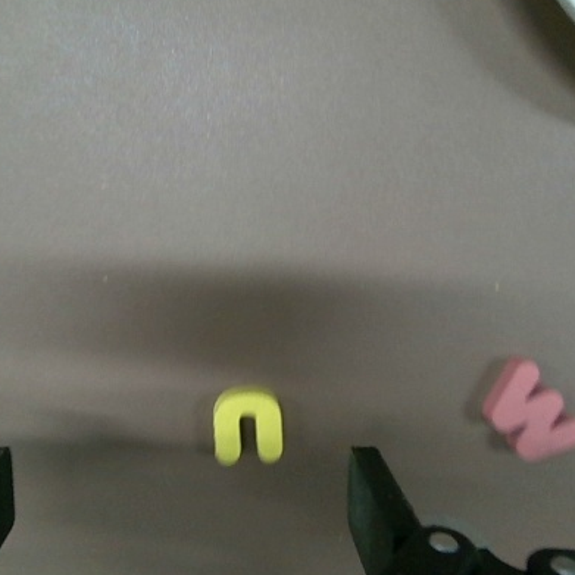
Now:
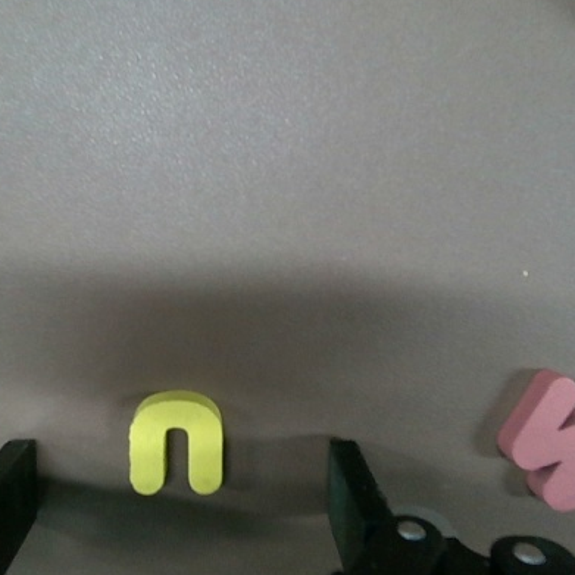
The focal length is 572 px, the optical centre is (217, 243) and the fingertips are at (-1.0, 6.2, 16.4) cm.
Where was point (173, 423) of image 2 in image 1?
[244, 411]
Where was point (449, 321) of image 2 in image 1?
[441, 323]
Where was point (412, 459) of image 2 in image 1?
[420, 428]
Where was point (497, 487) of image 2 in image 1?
[484, 446]
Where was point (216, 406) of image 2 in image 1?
[276, 397]
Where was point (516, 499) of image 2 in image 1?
[498, 454]
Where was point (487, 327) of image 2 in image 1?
[469, 326]
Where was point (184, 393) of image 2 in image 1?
[251, 389]
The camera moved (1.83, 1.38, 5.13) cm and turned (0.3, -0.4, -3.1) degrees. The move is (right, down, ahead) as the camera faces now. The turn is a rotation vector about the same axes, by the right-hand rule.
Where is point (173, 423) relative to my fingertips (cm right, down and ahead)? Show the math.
Same point in image 1: (244, 411)
Lens distortion: small
Without the rotation = (244, 411) rotated by (-0.3, 0.4, 3.1) degrees = (239, 416)
Shift in x = 239 - 173 = 66 px
Pixels from centre = 239 - 217 = 22 px
Depth = (focal length * move right - pixels from centre * move ahead) / shift = (572 * 1.83 - 22 * 5.13) / 66 = (1046.76 - 112.86) / 66 = 933.9 / 66 = 14.2 cm
Right of the camera = (x - centre x) * depth / focal length = (173 - 217) * 14.2 / 572 = -1.1 cm
Down from the camera = (y - centre y) * depth / focal length = (423 - 243) * 14.2 / 572 = 4.5 cm
Offset = (right, down, depth) - fingertips = (-1.1, 4.5, 14.2) - (-1.0, 6.2, 16.4) = (-0.1, -1.7, -2.2) cm
Would closing now pinch that exact spot? no
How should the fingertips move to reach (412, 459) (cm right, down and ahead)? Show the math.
Same point in image 1: (420, 428)
Lens distortion: small
Without the rotation = (420, 428) rotated by (-0.3, 0.4, 3.1) degrees = (414, 443)
Shift in y = 443 - 459 = -16 px
Pixels from centre = 443 - 243 = 200 px
Depth = (focal length * move down - pixels from centre * move ahead) / shift = (572 * 1.38 - 200 * 5.13) / (-16) = (789.36 - 1026) / (-16) = -236.64 / (-16) = 14.8 cm
Right of the camera = (x - centre x) * depth / focal length = (412 - 217) * 14.8 / 572 = 5.0 cm
Down from the camera = (y - centre y) * depth / focal length = (459 - 243) * 14.8 / 572 = 5.6 cm
Offset = (right, down, depth) - fingertips = (5.0, 5.6, 14.8) - (-1.0, 6.2, 16.4) = (6.0, -0.6, -1.6) cm
Would closing now pinch that exact spot? no
